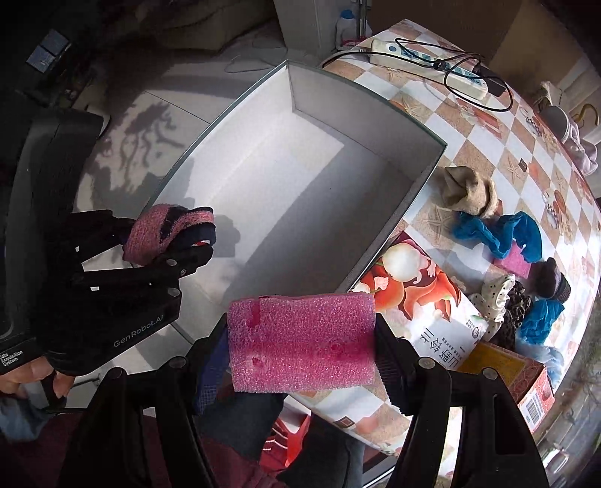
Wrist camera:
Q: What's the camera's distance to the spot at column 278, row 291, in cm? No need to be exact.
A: Around 27 cm.
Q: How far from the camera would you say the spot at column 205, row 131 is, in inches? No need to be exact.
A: Roughly 8 in from the viewpoint.
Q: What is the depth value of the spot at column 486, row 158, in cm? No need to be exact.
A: About 25 cm.
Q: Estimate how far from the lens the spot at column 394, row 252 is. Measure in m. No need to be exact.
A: 0.20 m or so.
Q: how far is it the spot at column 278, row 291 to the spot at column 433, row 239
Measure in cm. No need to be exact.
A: About 20 cm.
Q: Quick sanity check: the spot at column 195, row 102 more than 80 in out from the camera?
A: no
